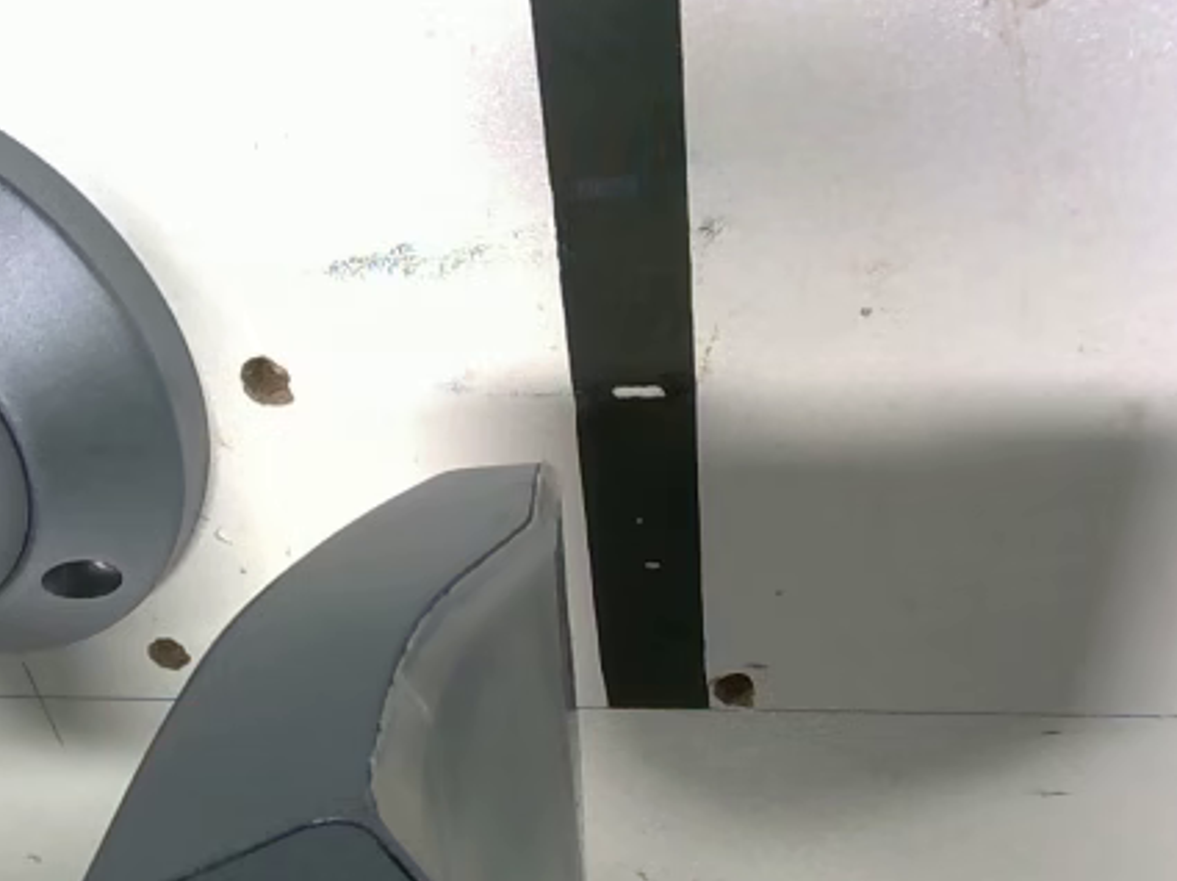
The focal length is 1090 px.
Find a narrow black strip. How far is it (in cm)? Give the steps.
Location: (624, 325)
Endpoints: (563, 312), (690, 303)
Span in the image = √((690 − 563)² + (312 − 303)²) = 127 px
Actual span ≈ 2.0 cm
Distance from the camera = focal length × actual span ÷ span in the image = 1090 × 2.0 ÷ 127 = 17.2 cm
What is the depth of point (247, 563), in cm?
20.7
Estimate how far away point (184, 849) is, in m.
0.074
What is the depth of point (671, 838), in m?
0.236
